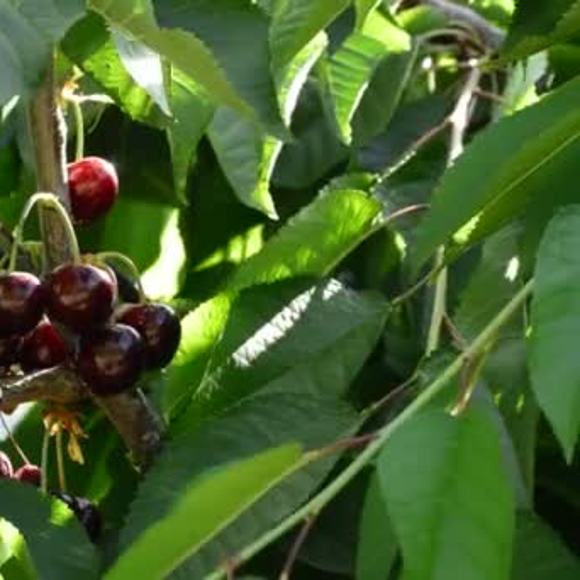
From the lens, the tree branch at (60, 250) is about 1008 mm away.
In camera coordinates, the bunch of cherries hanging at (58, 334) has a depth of 1010 mm.
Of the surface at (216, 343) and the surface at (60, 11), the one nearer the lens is the surface at (60, 11).
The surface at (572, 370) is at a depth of 749 mm.
